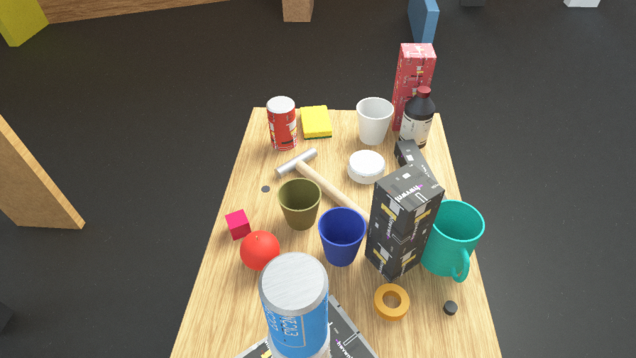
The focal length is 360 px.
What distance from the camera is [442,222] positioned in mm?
688

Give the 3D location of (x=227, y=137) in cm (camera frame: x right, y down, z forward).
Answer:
(-49.8, -22.8, 200.6)

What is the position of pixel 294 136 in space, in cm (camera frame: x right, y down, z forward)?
(-5.8, -10.3, 88.6)

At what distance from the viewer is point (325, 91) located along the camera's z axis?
230.7 centimetres

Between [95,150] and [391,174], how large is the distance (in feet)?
6.264

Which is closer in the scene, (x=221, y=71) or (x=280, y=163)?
(x=280, y=163)

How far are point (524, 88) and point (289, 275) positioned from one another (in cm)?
245.2

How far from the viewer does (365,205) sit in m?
0.782

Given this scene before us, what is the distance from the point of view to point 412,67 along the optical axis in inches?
32.33

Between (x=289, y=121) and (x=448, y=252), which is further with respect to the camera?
(x=289, y=121)

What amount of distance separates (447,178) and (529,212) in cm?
102.8

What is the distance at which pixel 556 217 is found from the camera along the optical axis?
5.246ft

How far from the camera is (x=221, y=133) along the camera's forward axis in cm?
202.8

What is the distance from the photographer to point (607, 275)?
4.604ft

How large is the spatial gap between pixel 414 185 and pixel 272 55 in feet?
7.627

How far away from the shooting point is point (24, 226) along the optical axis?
160.5 centimetres

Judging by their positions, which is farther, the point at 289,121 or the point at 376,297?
the point at 289,121
